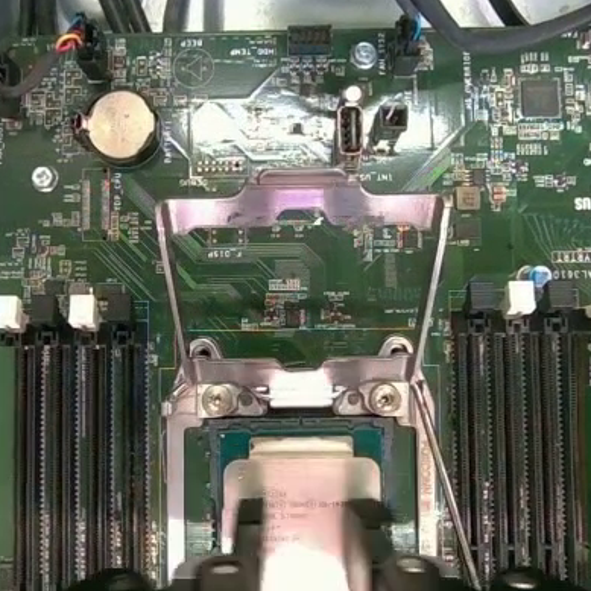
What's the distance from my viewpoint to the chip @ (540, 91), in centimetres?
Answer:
Approximately 17.7 centimetres
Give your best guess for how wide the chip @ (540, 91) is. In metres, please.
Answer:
Approximately 0.012 metres
